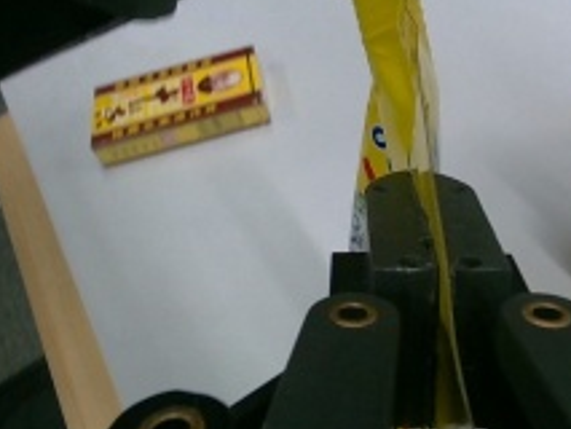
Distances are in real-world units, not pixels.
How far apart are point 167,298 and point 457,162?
0.19 m

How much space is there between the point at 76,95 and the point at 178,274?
0.20m

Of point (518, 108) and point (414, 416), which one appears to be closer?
point (414, 416)

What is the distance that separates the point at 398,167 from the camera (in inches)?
5.08

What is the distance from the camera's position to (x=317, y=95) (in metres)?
0.41

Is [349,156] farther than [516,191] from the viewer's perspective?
Yes

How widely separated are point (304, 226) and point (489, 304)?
0.28 meters

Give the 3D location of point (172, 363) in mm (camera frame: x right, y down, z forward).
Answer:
(-58, 79, 327)

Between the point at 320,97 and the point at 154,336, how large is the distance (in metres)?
0.19

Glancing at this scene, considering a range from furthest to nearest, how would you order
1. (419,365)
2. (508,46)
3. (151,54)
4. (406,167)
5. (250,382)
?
(151,54) → (508,46) → (250,382) → (406,167) → (419,365)

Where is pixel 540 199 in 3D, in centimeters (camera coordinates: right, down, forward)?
(14.7, -0.8, 31.9)

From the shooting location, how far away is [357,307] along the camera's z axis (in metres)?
0.07

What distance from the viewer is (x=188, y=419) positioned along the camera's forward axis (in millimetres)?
59

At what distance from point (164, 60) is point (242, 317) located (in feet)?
0.80

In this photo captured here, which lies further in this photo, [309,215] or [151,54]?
[151,54]

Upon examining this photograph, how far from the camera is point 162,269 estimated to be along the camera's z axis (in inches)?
14.34

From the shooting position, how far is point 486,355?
7.8cm

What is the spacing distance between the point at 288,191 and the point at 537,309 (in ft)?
1.00

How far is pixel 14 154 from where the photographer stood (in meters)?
0.48

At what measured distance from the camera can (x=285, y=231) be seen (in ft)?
1.16

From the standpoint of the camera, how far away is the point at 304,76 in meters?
0.43

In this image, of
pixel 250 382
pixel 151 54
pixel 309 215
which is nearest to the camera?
pixel 250 382

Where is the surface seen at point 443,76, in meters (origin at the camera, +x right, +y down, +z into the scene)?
(0.111, -0.096, 0.391)
